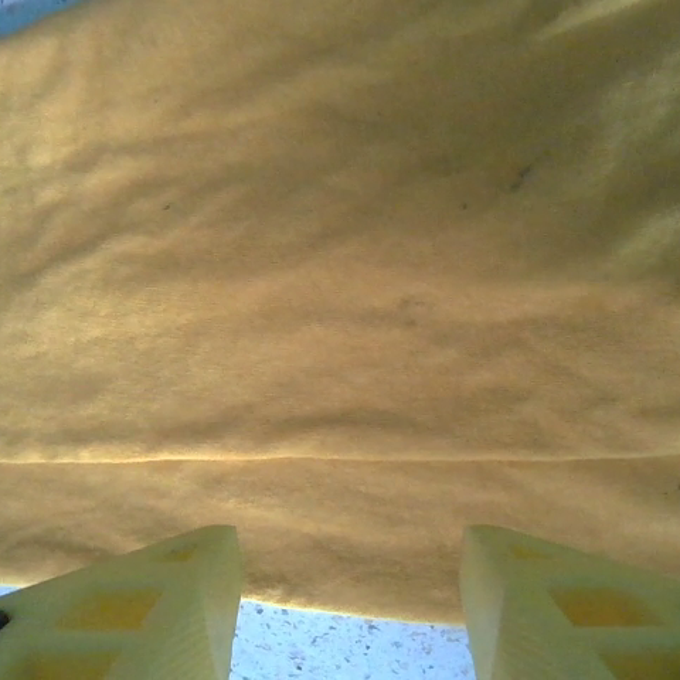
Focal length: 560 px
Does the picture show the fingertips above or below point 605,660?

Above.

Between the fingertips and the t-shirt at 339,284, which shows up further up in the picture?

The t-shirt at 339,284.

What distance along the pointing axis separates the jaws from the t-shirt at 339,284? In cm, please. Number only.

7.4

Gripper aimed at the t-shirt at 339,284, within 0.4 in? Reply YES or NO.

NO.

